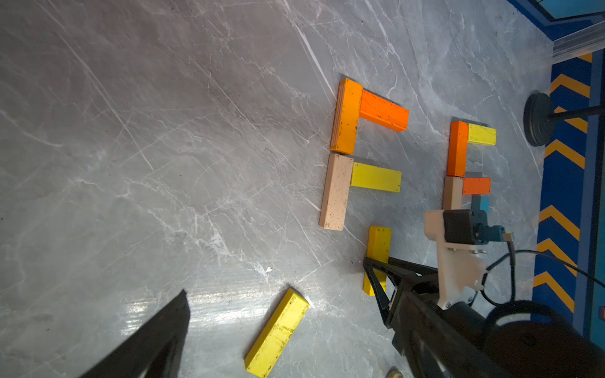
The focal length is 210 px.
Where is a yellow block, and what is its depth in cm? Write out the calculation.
Position in the image: (376, 176)
Opposite edges: (374, 189), (378, 167)
Apparent span = sqrt((378 - 374)^2 + (189 - 167)^2) = 22 px
Physical span: about 3.0 cm
Distance from the camera = focal length * physical span / apparent span = 210 * 3.0 / 22 = 28.6 cm
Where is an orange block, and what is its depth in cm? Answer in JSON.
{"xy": [347, 116], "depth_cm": 26.9}
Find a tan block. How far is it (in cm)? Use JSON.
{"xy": [335, 191], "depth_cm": 26.5}
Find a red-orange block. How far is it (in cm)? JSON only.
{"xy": [383, 111], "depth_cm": 29.3}
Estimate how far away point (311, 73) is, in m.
0.262
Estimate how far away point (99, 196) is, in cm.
18.4
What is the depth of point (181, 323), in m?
0.086
